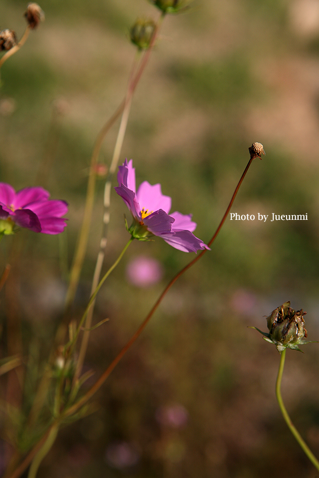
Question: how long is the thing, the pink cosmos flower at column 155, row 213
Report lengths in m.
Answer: Looks like 0.062 meters.

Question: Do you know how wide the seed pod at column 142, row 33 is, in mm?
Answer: Around 16 millimeters, I'd say.

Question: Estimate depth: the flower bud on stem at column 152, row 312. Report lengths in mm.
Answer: I'd say 306 millimeters.

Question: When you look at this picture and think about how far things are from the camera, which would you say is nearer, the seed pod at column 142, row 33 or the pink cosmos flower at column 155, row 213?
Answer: The pink cosmos flower is the nearer one.

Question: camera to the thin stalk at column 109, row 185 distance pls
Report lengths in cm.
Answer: I'd estimate 37.4 centimeters.

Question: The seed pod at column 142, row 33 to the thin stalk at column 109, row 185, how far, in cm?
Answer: Around 11.1 centimeters.

